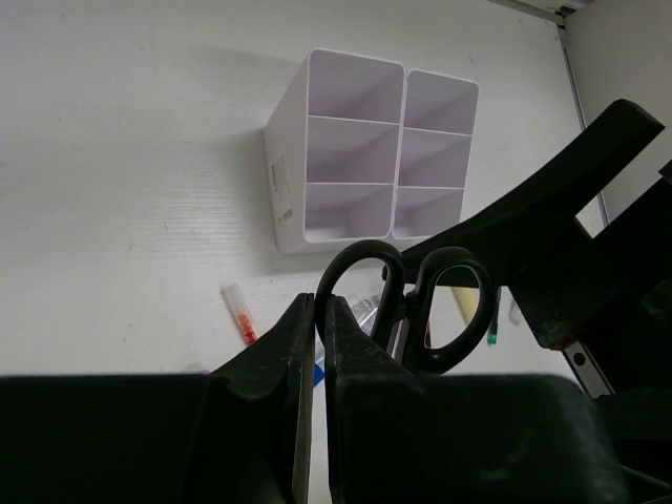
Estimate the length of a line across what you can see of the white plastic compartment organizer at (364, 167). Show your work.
Actual size: about 21.3 cm
Edges: (266, 145), (465, 175)
Size in the image = sqrt((465 - 266)^2 + (175 - 145)^2) = 201 px
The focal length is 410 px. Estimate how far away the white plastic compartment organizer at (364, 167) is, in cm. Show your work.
Depth = focal length * actual size / size in the image = 410 * 21.3 / 201 = 43.4 cm
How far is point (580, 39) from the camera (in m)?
0.813
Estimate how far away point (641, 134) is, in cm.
15.2
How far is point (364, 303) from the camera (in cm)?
44.3
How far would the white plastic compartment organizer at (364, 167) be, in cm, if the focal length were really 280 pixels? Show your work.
Depth = focal length * actual size / size in the image = 280 * 21.3 / 201 = 29.7 cm
